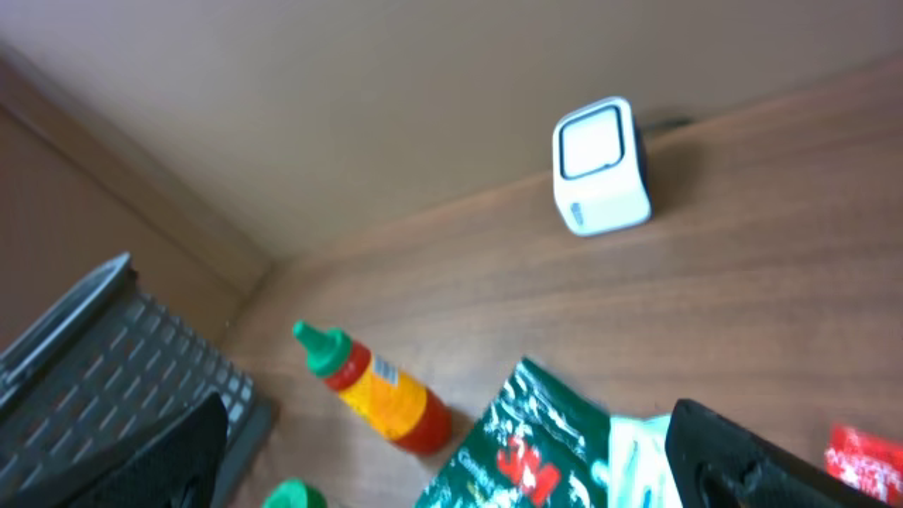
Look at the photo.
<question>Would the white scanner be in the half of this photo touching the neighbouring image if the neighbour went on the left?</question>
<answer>no</answer>
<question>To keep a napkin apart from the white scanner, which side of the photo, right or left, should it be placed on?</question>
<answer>left</answer>
